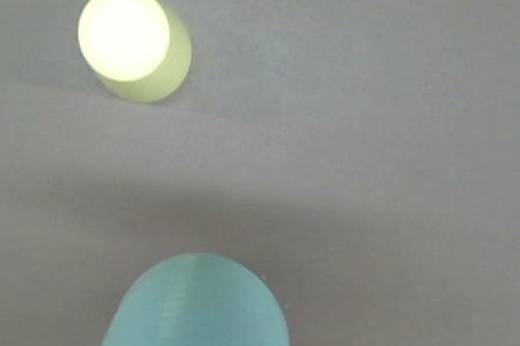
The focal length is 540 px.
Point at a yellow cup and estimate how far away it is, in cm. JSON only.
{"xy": [133, 41], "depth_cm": 32.7}
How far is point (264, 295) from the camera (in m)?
0.200
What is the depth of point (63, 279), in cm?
43.9
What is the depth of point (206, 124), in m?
0.417
